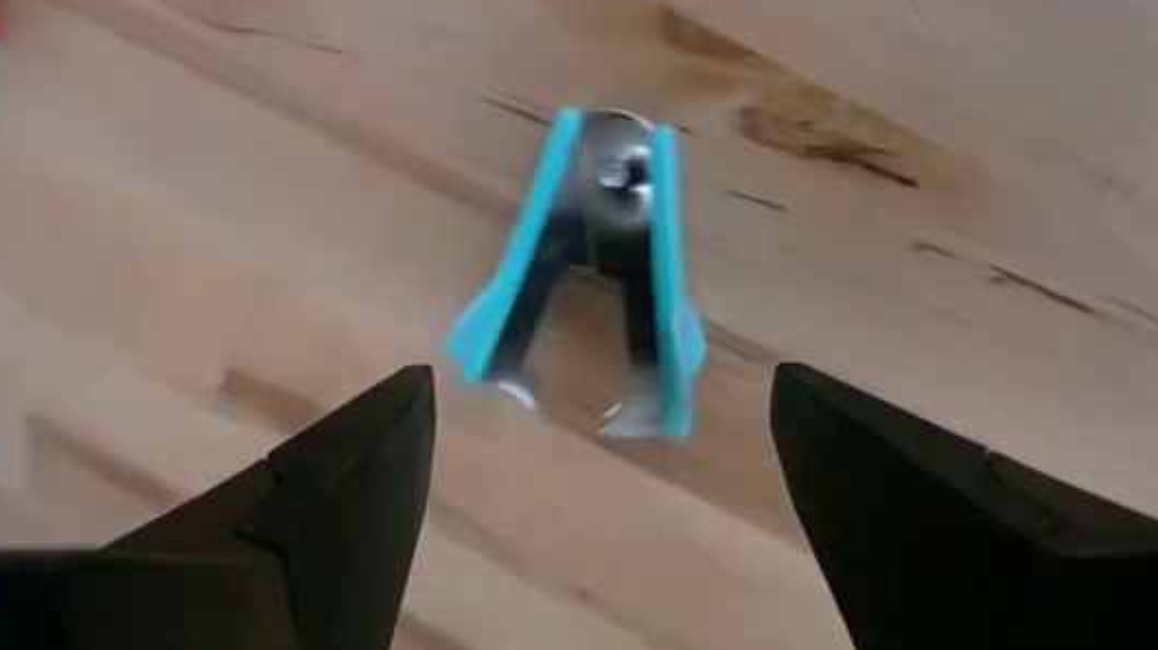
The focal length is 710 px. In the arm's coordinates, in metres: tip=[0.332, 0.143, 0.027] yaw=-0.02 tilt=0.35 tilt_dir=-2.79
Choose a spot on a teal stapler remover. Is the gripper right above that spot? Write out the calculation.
Teal stapler remover: at (587, 259)
Where the gripper would land: (656, 295)
Offset right in the image ~ -0.013 m
Offset up in the image ~ 0.005 m
Image right, in the arm's axes = (cos(yaw), sin(yaw)) = (cos(-0.02), sin(-0.02)) = (1.000, -0.020)
Image up, in the arm's axes = (-sin(yaw), cos(yaw)) = (0.020, 1.000)
Move = offset right * image right + offset up * image up = -0.013 * (1.000, -0.020) + 0.005 * (0.020, 1.000) = (-0.013, 0.005) m
Target = tip + move = (0.332, 0.143) + (-0.013, 0.005) = (0.319, 0.148) m
Distance to move = sqrt((-0.013)**2 + 0.005**2) = 0.014 m
Lined up (within 0.02 m)? 0.014 < 0.02, so yes
